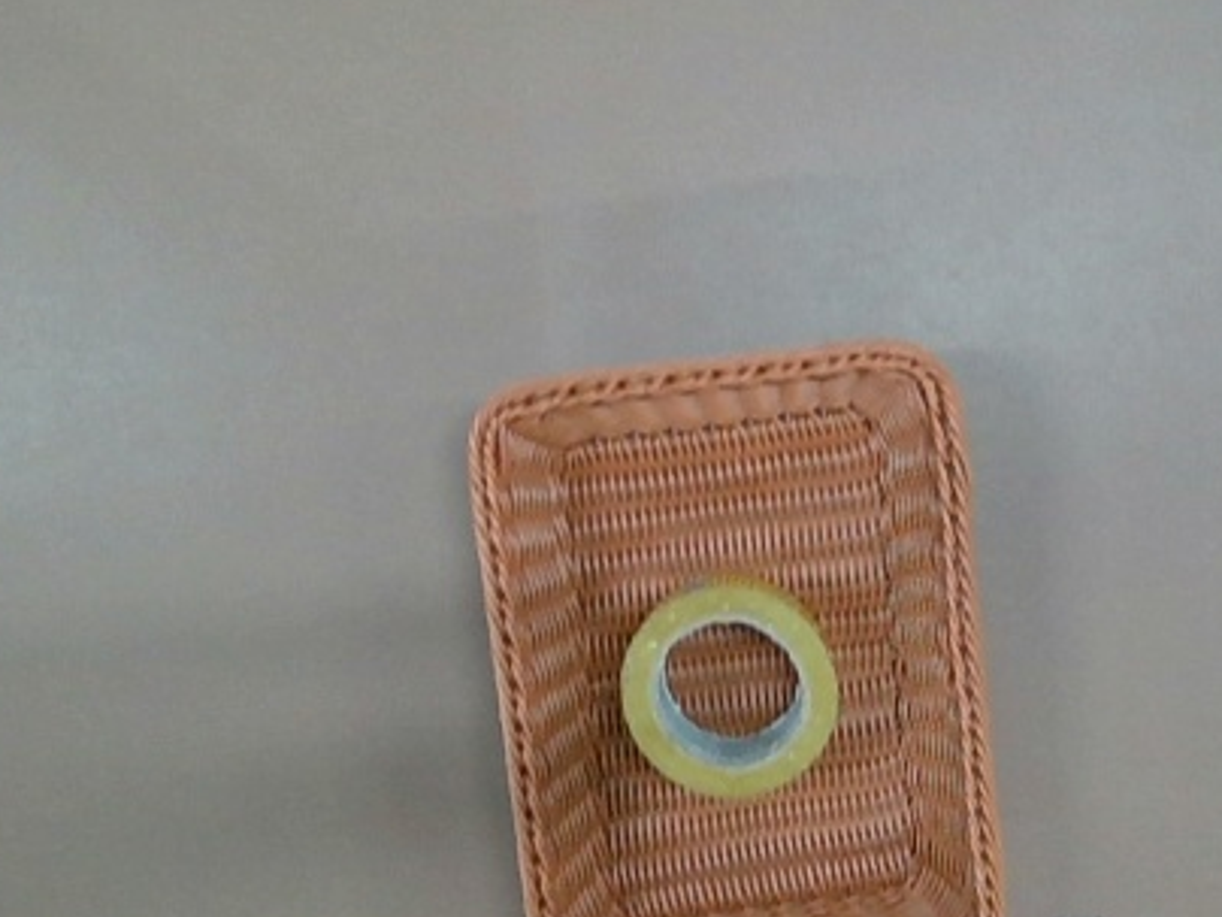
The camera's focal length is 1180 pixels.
Which way does the reddish-brown wicker basket at (800, 470) travel if it's shoved outward, away from the photo's middle, left or right?
right
Suppose the length of the tape minus the length of the reddish-brown wicker basket at (800, 470) came out below zero. Must something have gone wrong?
no
Which would need the larger protective sleeve, the tape or the reddish-brown wicker basket at (800, 470)?
the reddish-brown wicker basket
Would taping a card over the right half of the image leave the reddish-brown wicker basket at (800, 470) mostly uncovered?
no
